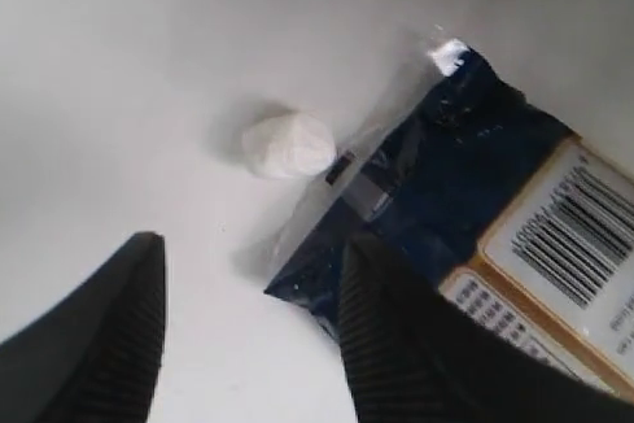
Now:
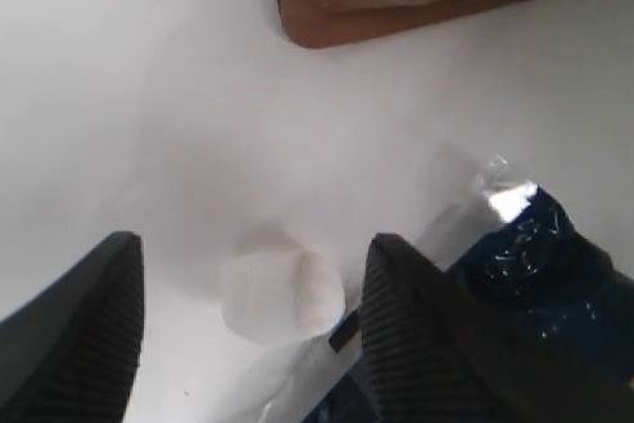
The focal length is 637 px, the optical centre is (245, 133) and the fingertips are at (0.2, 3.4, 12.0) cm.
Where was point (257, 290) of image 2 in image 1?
[269, 146]
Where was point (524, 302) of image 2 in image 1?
[461, 131]
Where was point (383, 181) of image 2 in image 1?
[356, 54]
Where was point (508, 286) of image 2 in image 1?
[450, 121]
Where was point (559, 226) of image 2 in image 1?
[486, 76]
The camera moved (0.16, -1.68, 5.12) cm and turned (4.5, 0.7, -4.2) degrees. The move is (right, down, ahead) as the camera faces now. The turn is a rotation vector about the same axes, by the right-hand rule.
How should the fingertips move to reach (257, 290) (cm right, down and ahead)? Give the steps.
Match in image 1: (269, 146)
Lens distortion: small
Corrected for the turn = (269, 146) rotated by (-4.5, -0.7, 4.2) degrees = (258, 198)
Parallax in y = 198 - 290 = -92 px
Pixels from centre = 198 - 133 = 65 px
Depth = (focal length * move down - pixels from centre * move ahead) / parallax = (637 * (-1.68) - 65 * 5.12) / (-92) = (-1070.16 - 332.8) / (-92) = -1402.96 / (-92) = 15.2 cm
Right of the camera = (x - centre x) * depth / focal length = (257 - 245) * 15.2 / 637 = 0.3 cm
Down from the camera = (y - centre y) * depth / focal length = (290 - 133) * 15.2 / 637 = 3.7 cm
Offset = (right, down, depth) - fingertips = (0.3, 3.7, 15.2) - (0.2, 3.4, 12.0) = (0.1, 0.3, 3.2) cm
If I closed now, would that point be between the fingertips? no
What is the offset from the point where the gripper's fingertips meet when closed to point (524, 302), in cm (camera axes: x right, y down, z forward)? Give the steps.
Match in image 1: (461, 131)
Lens distortion: small
Corrected for the turn = (461, 131) rotated by (-4.5, -0.7, 4.2) degrees = (451, 197)
Parallax in y = 197 - 302 = -105 px
Pixels from centre = 197 - 133 = 64 px
Depth = (focal length * move down - pixels from centre * move ahead) / parallax = (637 * (-1.68) - 64 * 5.12) / (-105) = (-1070.16 - 327.68) / (-105) = -1397.84 / (-105) = 13.3 cm
Right of the camera = (x - centre x) * depth / focal length = (524 - 245) * 13.3 / 637 = 5.8 cm
Down from the camera = (y - centre y) * depth / focal length = (302 - 133) * 13.3 / 637 = 3.5 cm
Offset = (right, down, depth) - fingertips = (5.8, 3.5, 13.3) - (0.2, 3.4, 12.0) = (5.6, 0.1, 1.3) cm
If I closed now, would that point be between the fingertips? no
